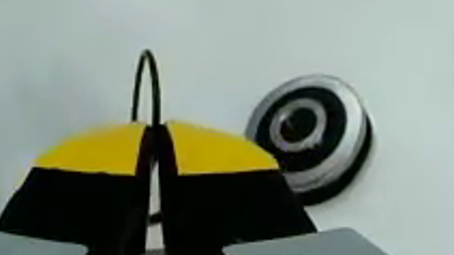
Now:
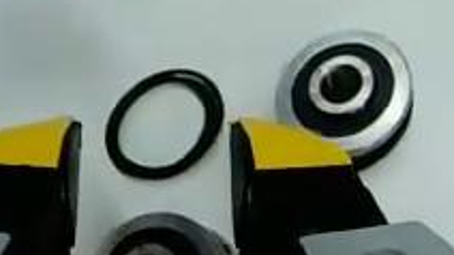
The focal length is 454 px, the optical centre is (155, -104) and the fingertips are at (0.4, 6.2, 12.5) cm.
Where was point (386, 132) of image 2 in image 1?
[340, 166]
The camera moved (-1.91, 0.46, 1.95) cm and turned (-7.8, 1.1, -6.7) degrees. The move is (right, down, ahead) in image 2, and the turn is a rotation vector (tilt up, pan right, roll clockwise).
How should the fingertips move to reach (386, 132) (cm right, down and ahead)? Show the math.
In image 1: (340, 166)
Lens distortion: too large to triangulate
Depth ≈ 10.2 cm
Right of the camera ≈ 6.4 cm
Down from the camera ≈ 6.6 cm
From the fingertips = (right, down, depth) − fingertips = (6.4, 6.6, 10.2) − (0.4, 6.2, 12.5) = (6.0, 0.4, -2.3) cm
Between the fingers? no
